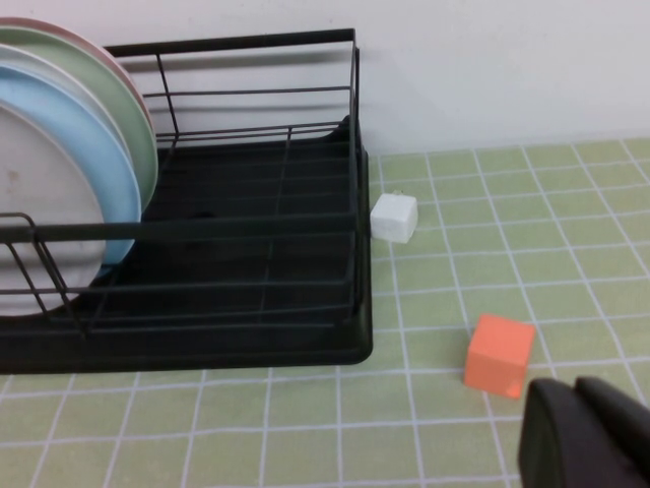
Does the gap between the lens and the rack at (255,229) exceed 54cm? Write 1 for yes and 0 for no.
0
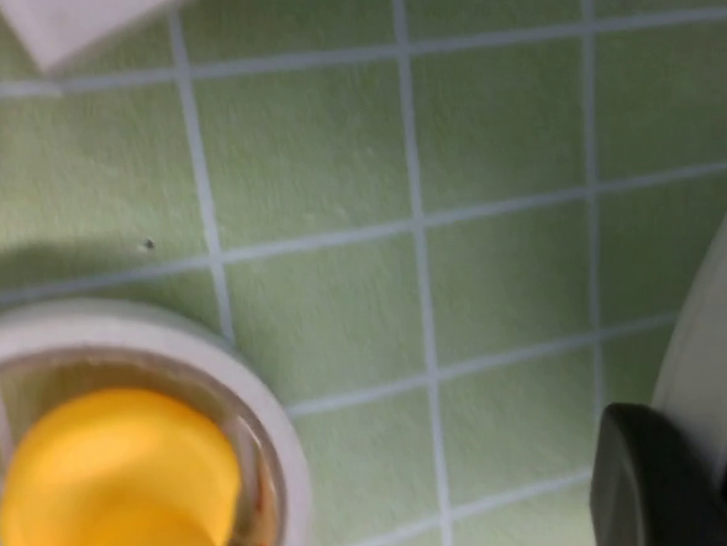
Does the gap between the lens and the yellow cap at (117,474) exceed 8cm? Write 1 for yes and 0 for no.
1
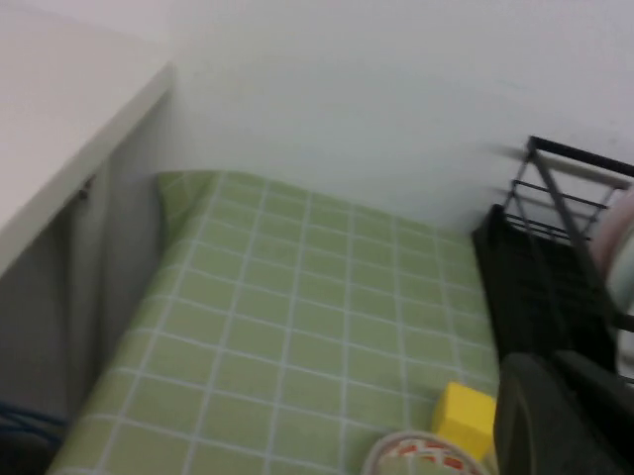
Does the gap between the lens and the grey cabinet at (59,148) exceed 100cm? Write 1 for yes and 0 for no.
0
